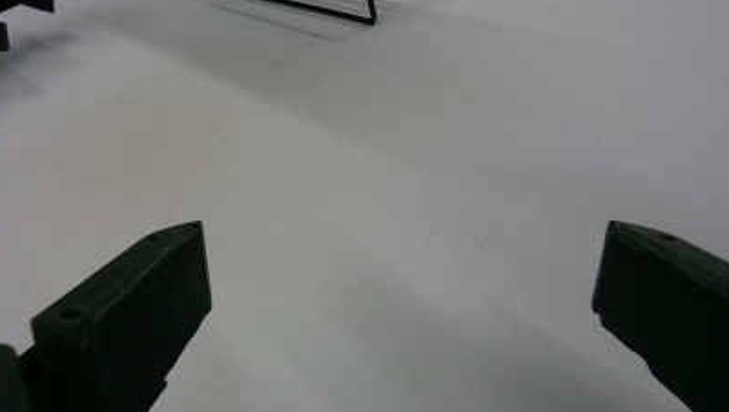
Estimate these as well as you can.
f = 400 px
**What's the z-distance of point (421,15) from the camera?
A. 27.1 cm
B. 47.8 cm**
A.

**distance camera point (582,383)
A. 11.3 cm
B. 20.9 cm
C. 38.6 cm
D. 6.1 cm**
A.

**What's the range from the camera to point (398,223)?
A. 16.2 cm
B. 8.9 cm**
A.

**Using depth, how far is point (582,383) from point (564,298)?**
2.7 cm

